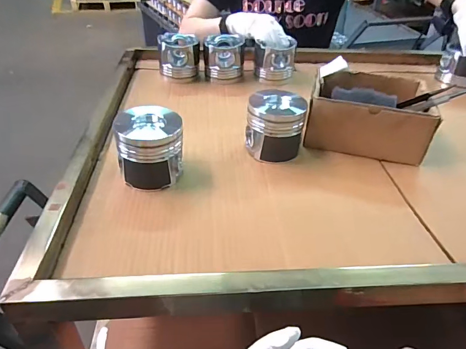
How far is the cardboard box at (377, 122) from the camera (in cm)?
63.2
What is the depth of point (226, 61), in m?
0.80
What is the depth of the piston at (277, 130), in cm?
58.5
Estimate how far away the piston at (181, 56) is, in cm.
83.7
